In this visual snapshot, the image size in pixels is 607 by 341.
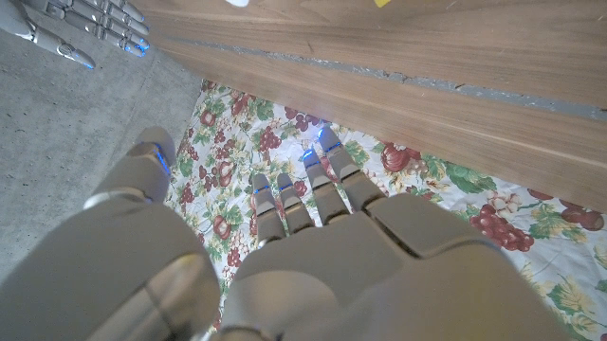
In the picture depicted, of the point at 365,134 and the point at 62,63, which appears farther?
the point at 62,63

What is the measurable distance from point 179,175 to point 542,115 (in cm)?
101.0

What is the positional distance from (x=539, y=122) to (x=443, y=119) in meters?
0.100

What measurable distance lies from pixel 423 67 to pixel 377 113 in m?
0.167

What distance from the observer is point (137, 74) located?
0.789 metres

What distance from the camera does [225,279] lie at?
65.5 centimetres

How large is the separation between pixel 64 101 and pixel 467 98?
3.420 ft

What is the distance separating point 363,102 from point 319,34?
16.0cm

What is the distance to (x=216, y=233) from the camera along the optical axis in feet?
2.353

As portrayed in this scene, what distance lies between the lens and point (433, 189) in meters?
0.455

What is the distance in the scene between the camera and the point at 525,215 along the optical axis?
15.36 inches

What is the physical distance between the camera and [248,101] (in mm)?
775

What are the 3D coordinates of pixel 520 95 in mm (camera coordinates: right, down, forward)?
(219, -73, 210)

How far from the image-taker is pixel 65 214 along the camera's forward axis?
77.3cm

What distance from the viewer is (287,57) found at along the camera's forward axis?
36.8 cm

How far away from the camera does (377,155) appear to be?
0.522 m

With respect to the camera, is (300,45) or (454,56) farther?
(300,45)

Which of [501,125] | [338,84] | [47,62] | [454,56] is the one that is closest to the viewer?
[454,56]

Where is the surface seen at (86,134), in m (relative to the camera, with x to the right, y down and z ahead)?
(-0.738, -0.133, 0.740)

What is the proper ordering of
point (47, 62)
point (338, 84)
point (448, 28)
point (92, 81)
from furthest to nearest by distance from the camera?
point (92, 81) → point (47, 62) → point (338, 84) → point (448, 28)

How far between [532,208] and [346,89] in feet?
1.297

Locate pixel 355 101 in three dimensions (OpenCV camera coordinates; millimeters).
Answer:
(108, -130, 407)

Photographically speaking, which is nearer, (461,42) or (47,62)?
(461,42)
